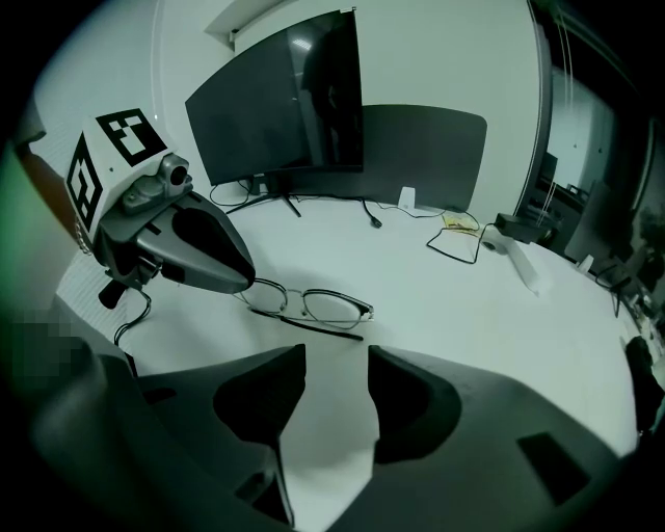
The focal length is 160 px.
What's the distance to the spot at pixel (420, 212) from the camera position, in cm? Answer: The camera is 37.3 cm from the spot at pixel (420, 212).
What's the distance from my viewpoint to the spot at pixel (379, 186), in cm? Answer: It's about 39.5 cm away.
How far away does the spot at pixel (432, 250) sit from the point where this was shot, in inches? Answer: It's roughly 9.7 in from the lens.
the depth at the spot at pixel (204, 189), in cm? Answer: 66.2 cm.
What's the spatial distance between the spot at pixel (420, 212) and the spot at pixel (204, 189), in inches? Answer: Looks like 40.3 in.
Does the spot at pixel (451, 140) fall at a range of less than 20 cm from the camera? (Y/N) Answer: N
